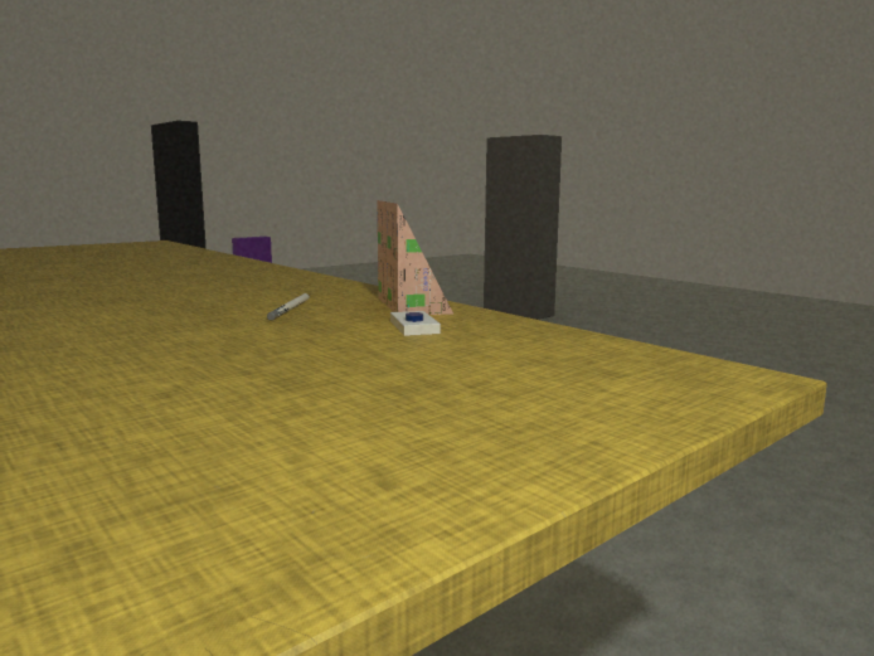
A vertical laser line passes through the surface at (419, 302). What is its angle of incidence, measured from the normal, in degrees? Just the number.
90
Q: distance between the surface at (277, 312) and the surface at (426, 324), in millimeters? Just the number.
184
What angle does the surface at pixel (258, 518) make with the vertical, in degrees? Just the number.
90
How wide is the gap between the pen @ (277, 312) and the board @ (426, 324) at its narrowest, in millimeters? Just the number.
128
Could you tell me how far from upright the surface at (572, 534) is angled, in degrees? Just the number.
0
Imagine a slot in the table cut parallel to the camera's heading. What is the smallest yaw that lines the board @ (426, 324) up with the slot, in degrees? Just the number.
15
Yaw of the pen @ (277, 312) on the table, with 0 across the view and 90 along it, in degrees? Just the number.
84
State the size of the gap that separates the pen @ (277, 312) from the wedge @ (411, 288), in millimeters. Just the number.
90
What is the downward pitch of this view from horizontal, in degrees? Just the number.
13
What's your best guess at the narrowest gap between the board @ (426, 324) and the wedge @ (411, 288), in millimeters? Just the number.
25
